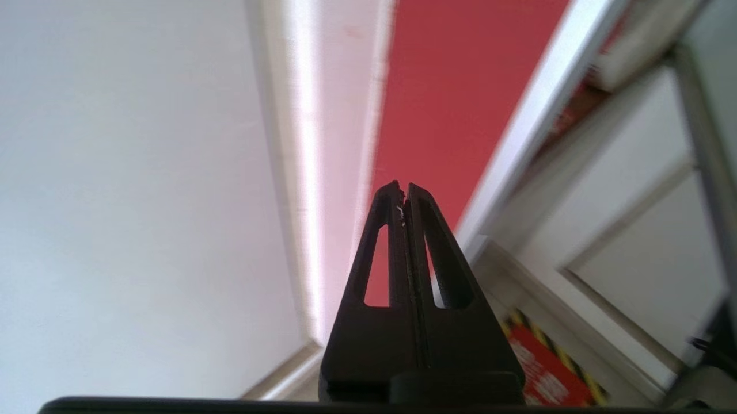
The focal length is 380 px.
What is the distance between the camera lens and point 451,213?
1.620 feet

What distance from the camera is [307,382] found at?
42.61 inches
